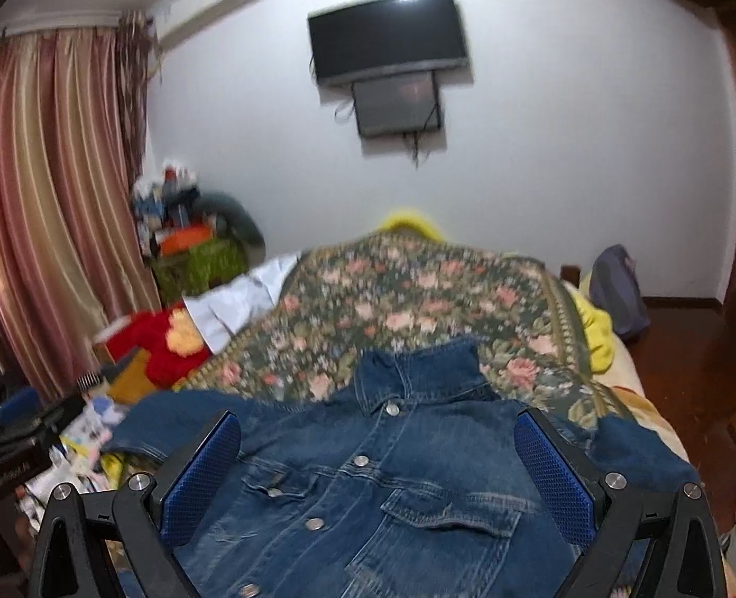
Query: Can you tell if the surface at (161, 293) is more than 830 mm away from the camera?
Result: Yes
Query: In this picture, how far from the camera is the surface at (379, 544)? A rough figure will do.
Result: Approximately 224 mm
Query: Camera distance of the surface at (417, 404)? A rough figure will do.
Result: Approximately 426 mm
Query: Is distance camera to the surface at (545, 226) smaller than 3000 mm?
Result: Yes
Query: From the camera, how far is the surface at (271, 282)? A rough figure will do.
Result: Approximately 945 mm
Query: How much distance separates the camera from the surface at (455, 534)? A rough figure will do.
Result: Approximately 224 mm
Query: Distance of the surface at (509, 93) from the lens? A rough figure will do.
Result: Approximately 1199 mm
